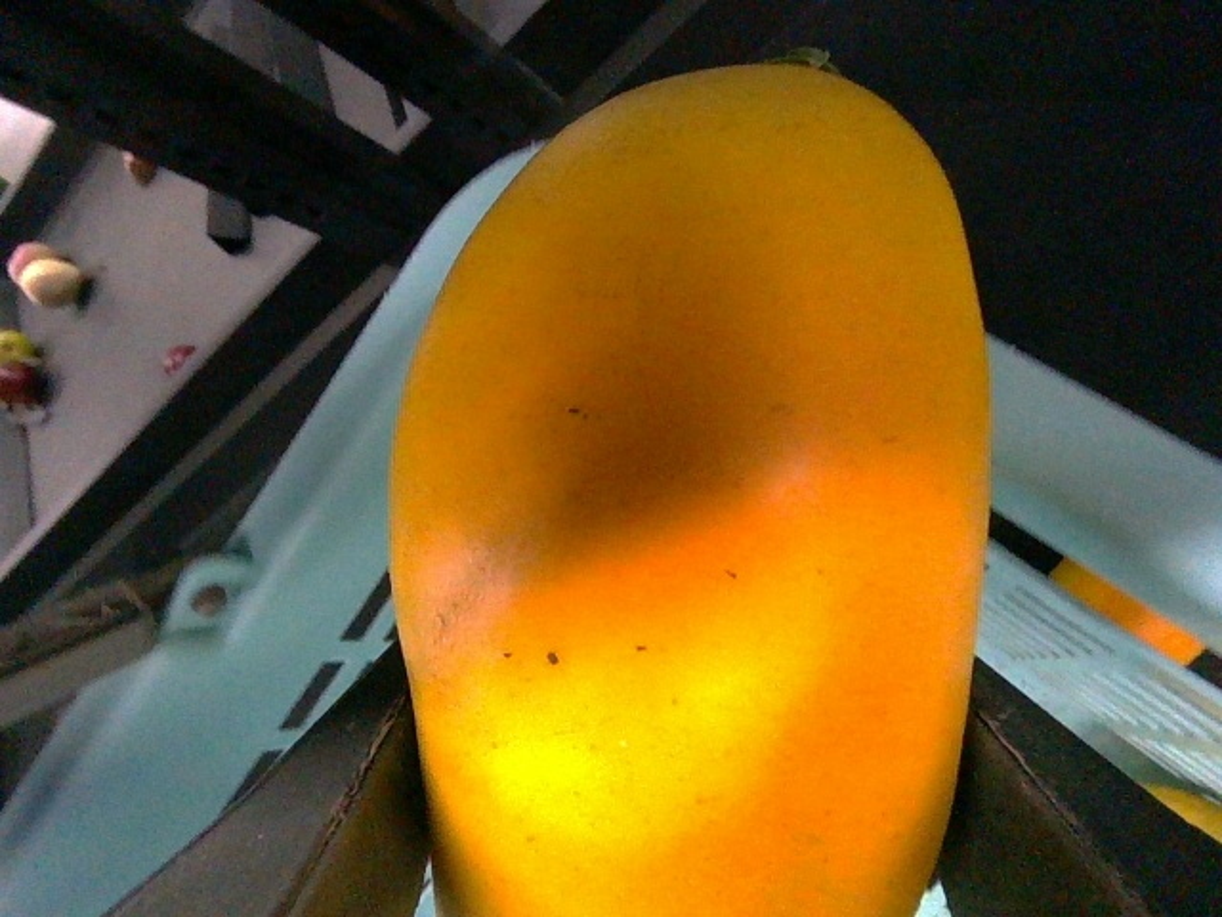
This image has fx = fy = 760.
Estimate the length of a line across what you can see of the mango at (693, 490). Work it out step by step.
True size: about 5.8 cm
Endpoints: (392, 490), (988, 490)
Size in the image = 988 - 392 = 596 px
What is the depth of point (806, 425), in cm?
6.3
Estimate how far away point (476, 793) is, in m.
0.069
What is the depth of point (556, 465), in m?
0.066
